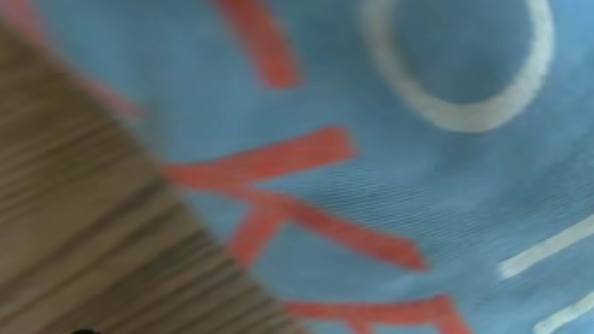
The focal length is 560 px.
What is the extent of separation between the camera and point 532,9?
0.097 metres

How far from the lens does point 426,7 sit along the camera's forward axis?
94mm

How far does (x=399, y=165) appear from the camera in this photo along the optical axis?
110mm

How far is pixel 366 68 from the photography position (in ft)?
0.325

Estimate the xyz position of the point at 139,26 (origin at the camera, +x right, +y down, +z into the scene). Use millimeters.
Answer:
(-27, -25, 103)

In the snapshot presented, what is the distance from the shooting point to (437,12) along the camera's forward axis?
0.095 metres

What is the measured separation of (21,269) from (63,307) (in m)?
0.020

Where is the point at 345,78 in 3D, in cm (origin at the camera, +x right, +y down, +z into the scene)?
(0.9, -1.6, 10.0)

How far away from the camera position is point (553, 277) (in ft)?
0.410

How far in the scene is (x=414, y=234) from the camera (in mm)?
118

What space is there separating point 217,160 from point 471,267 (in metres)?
0.060

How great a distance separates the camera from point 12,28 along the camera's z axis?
13.7 cm

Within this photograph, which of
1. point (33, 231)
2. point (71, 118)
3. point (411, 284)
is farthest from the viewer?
point (33, 231)

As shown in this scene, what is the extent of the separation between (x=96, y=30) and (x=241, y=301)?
4.60 inches

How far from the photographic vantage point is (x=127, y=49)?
4.21 inches

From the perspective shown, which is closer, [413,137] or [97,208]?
[413,137]

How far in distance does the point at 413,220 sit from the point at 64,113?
9.2 centimetres

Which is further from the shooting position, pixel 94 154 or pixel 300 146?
pixel 94 154

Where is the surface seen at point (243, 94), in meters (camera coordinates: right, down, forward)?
(-0.009, -0.013, 0.105)

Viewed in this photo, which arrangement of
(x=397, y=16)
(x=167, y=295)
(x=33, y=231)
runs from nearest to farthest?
(x=397, y=16) < (x=33, y=231) < (x=167, y=295)

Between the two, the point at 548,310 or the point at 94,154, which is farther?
the point at 94,154

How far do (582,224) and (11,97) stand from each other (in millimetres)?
139
